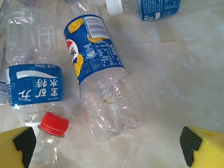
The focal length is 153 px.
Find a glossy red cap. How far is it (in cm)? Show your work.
Pixel: (54, 122)
Opposite edges: (42, 118), (66, 130)
Span in pixels = sqrt((66 - 42)^2 + (130 - 118)^2) = 27 px
True span ≈ 2.9 cm
Depth = focal length * true span / span in pixels = 153 * 2.9 / 27 = 16.4 cm
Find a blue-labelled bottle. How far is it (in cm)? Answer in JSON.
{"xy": [96, 56], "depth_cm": 15.8}
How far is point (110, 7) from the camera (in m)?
0.20
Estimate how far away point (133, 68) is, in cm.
20.7
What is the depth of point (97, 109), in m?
0.15
